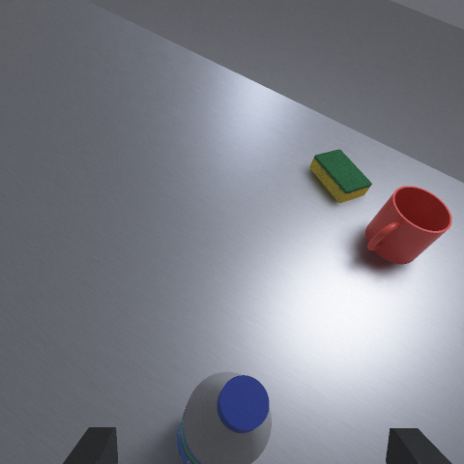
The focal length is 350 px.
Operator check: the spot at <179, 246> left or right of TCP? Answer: Pretty sure it's left.
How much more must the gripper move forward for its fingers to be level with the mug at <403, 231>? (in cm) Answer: 37.9 cm from the fingertips.
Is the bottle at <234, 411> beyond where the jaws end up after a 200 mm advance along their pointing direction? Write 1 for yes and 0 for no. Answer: 0
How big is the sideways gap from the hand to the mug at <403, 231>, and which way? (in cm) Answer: Just about 24.0 cm right.
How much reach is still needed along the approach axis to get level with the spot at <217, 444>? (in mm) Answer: Roughly 100 mm.
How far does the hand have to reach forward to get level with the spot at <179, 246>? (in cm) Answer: Roughly 37.7 cm.
